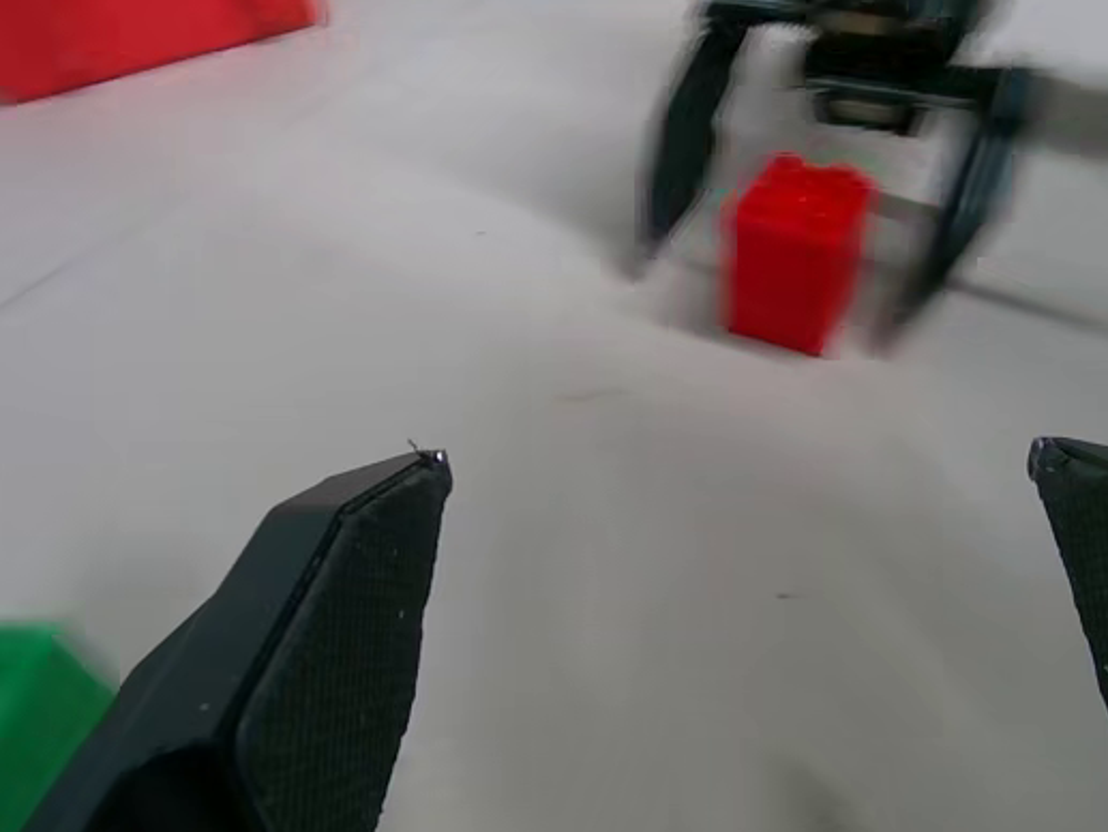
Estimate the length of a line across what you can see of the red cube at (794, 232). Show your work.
Real span ≈ 4.9 cm
Opposite edges: (770, 341), (809, 165)
Span in the image = √((809 - 770)² + (341 - 165)²) = 180 px
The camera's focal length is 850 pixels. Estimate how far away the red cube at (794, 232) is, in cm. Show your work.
Depth = focal length × real span / span in the image = 850 × 4.9 / 180 = 23.1 cm
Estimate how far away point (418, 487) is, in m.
0.093
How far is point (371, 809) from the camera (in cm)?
7.5
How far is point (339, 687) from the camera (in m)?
0.069
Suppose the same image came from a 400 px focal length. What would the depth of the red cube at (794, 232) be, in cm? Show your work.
Depth = focal length × real span / span in the image = 400 × 4.9 / 180 = 10.9 cm
